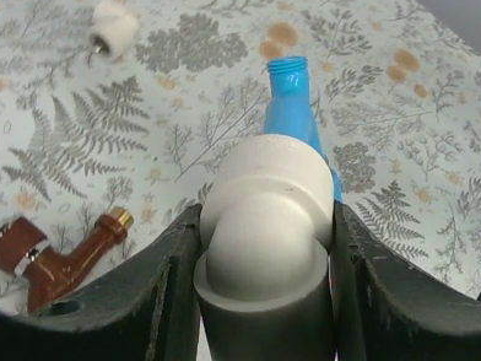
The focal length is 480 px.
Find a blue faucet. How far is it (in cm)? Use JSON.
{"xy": [296, 112], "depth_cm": 19.9}
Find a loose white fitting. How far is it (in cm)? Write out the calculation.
Pixel: (114, 30)
Edges: (104, 56), (122, 4)
Size in the image = √((122 − 104)² + (56 − 4)²) = 55 px
Physical size ≈ 5.7 cm
Distance from the camera = focal length × physical size / size in the image = 480 × 5.7 / 55 = 49.7 cm
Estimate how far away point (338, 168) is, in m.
0.52
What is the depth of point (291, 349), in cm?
11.2
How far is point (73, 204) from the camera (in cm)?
39.7
